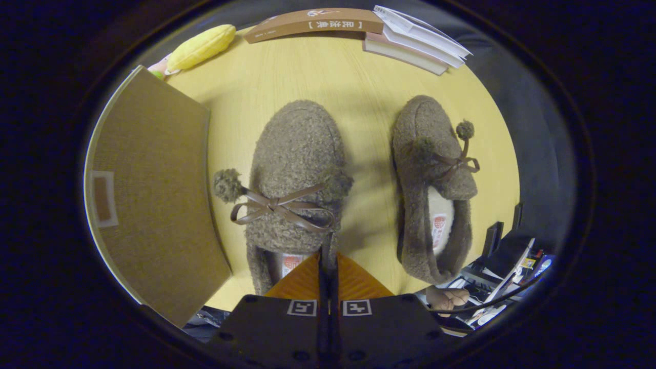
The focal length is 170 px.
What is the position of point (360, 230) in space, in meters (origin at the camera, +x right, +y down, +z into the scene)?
(0.032, 0.050, 0.180)

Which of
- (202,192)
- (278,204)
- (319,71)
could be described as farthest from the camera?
(319,71)

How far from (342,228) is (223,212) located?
139mm

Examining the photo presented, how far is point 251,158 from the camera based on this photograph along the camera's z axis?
170 mm

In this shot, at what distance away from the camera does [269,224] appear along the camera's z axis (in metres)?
0.104

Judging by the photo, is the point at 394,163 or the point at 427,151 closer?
the point at 427,151

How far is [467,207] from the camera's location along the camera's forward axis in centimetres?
13.0

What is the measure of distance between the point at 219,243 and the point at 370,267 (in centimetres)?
18.8

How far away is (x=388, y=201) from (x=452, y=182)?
8.4 centimetres

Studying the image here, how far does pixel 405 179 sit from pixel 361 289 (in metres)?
0.119

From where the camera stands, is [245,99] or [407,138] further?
[245,99]

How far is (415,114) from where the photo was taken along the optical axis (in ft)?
0.434

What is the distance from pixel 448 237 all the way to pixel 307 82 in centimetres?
28.5

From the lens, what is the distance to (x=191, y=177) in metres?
0.138

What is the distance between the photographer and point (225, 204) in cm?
16.7

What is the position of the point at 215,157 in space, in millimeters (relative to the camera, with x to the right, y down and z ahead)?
(-141, -46, 165)

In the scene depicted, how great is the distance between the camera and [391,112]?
19.1cm

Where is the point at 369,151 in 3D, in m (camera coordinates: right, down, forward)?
(0.043, -0.052, 0.185)

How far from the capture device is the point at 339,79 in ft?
0.612

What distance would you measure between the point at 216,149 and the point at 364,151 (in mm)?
181

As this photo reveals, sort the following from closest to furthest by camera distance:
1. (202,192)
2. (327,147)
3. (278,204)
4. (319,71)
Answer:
(278,204) → (327,147) → (202,192) → (319,71)

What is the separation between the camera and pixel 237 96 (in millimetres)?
171

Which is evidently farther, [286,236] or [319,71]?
[319,71]
